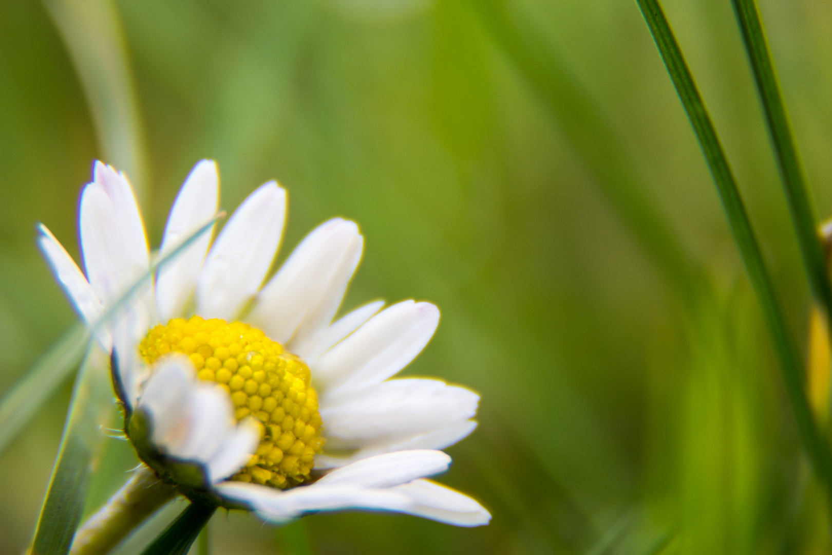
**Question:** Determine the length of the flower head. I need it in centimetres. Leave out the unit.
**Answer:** 2.2

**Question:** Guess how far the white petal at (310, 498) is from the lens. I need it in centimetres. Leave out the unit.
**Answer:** 2.5

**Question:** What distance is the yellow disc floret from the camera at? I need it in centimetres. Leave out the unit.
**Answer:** 3.0

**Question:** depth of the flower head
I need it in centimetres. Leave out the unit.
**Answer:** 3.1

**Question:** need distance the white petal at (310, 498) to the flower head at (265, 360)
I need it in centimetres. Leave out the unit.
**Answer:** 0.7

